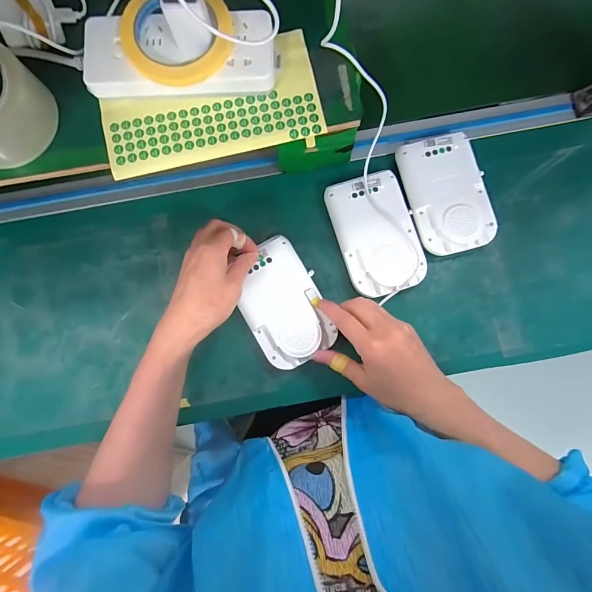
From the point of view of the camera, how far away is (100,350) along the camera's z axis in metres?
0.452

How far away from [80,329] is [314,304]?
30.1cm

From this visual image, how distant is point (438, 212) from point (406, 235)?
50 mm

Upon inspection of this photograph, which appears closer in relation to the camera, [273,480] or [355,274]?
[273,480]

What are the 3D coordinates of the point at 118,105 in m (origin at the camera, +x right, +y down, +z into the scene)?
(-0.185, -0.199, 0.367)

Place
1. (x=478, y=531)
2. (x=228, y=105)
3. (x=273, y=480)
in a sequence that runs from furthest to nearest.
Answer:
(x=228, y=105) > (x=273, y=480) > (x=478, y=531)

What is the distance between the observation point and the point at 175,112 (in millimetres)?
367

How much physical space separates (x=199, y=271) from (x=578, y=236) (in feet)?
1.476

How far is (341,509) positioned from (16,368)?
0.425 meters

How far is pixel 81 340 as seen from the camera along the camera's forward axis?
450 mm

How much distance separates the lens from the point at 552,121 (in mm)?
471

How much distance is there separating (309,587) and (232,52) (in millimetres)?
448

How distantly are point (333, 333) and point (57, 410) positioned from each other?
0.353m

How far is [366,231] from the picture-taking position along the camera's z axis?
438 mm

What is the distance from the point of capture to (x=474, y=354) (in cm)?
44.1

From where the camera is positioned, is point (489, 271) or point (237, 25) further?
point (489, 271)

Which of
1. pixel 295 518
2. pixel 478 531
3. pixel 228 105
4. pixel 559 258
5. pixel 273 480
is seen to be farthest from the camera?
pixel 559 258

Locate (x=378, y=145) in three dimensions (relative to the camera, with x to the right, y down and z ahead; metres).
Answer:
(0.111, -0.202, 0.470)

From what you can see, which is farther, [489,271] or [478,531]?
[489,271]

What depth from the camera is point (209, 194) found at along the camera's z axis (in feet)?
1.536

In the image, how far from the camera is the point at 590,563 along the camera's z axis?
8.25 inches

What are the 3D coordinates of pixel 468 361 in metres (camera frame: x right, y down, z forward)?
(0.215, 0.082, 0.439)

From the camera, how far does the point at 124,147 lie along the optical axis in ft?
1.189
